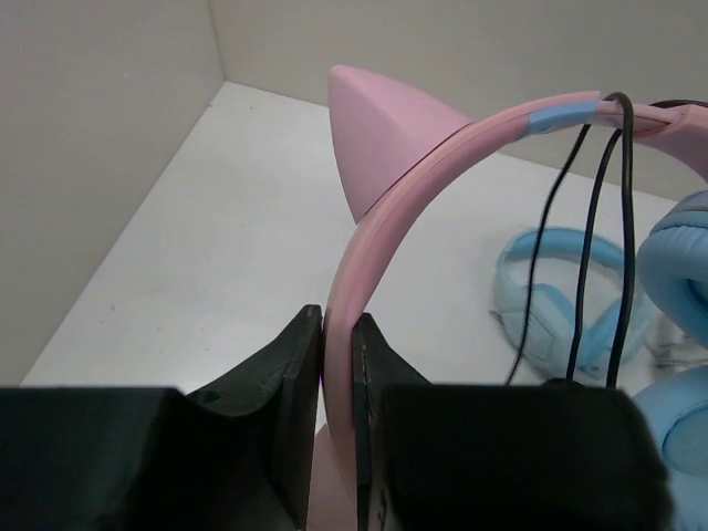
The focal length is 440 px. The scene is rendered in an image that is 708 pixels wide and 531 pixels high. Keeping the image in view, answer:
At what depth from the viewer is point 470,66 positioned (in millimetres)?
628

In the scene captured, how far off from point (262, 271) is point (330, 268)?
9.3 cm

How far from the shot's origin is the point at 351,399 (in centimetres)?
12.6

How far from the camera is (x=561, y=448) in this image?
0.103 ft

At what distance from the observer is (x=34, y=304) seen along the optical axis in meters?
0.49

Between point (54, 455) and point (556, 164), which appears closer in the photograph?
point (54, 455)

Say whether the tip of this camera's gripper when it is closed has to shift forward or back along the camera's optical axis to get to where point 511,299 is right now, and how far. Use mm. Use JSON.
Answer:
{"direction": "forward", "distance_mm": 391}

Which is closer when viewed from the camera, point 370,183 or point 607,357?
point 370,183

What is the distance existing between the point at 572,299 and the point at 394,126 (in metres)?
0.58

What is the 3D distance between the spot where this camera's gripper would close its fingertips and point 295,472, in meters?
0.07

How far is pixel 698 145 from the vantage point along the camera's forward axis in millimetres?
142

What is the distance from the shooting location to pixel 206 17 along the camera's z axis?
26.28 inches

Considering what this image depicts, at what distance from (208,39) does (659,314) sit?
0.79 metres

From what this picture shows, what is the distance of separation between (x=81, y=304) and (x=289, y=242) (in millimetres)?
281

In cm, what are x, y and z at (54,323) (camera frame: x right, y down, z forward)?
(-36.9, 6.7, 53.1)

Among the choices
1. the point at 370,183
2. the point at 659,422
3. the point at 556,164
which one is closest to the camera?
the point at 370,183

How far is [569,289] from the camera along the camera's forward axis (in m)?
0.62

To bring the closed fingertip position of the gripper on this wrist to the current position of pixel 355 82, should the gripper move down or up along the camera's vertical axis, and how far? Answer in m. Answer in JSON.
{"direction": "up", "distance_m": 0.075}

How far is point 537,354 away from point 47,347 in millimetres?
595

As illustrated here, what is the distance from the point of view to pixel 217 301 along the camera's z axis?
22.59 inches

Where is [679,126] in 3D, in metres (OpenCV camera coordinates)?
(0.104, -0.045, 0.137)

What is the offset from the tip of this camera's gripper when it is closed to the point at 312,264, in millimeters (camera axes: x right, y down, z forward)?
(-52, -23, 461)

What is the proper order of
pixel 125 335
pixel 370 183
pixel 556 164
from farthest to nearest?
pixel 556 164 > pixel 125 335 > pixel 370 183

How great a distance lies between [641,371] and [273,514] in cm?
64.0

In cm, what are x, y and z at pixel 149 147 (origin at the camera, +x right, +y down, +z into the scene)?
(-29.3, -17.6, 62.1)

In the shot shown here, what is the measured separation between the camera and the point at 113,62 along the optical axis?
1.659 ft
